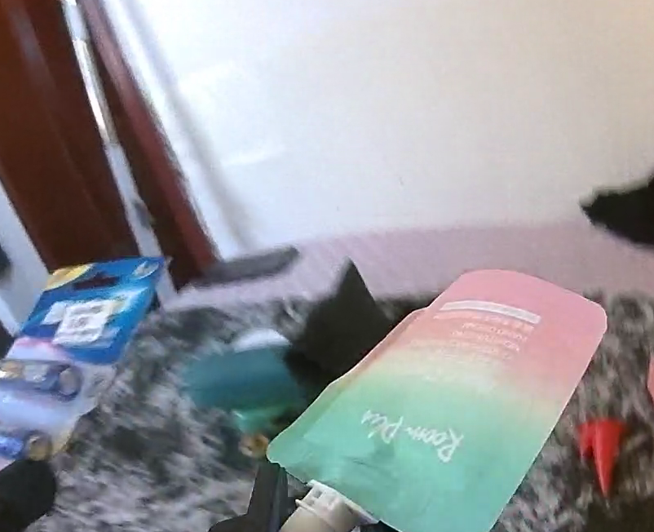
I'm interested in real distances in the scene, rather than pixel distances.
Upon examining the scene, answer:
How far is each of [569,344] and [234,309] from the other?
615 mm

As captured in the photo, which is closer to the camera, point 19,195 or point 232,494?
point 232,494

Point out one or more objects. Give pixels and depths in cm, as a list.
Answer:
- speckled table cover (171, 476): 42.0 cm
- red cap (603, 444): 29.3 cm
- black cloth (342, 320): 42.7 cm
- teal case (236, 377): 42.5 cm
- pink-and-green pouch (440, 418): 9.9 cm

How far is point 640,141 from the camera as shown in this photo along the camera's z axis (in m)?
0.570

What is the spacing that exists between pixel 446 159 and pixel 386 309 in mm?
305

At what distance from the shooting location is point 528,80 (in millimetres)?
617

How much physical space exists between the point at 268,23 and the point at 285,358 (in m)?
0.598

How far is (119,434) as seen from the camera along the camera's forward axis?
509mm

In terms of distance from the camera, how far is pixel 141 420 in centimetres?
51.8

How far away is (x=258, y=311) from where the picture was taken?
0.662 metres

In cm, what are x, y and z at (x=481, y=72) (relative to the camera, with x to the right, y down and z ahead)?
(21.2, -27.8, 64.6)

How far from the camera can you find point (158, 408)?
52.9 cm

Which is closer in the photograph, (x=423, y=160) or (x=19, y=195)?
(x=423, y=160)

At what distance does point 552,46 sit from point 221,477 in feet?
2.106

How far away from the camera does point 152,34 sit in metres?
0.878

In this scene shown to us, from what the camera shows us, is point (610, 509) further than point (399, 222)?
No

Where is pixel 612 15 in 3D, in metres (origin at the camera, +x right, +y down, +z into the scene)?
(0.355, -0.337, 0.508)

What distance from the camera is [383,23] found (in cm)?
67.5
